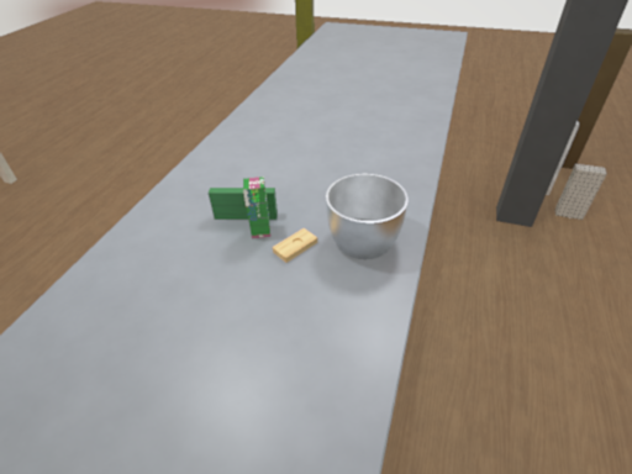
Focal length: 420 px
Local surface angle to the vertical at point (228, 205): 0 deg
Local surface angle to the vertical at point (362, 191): 5 deg
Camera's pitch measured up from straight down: 48 deg
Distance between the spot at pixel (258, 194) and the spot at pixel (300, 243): 0.10m
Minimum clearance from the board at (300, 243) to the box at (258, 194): 0.03m
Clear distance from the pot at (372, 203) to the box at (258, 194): 0.09m
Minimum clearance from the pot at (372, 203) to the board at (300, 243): 0.02m
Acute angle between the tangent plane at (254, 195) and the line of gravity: 0 deg
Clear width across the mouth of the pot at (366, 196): 0.11m
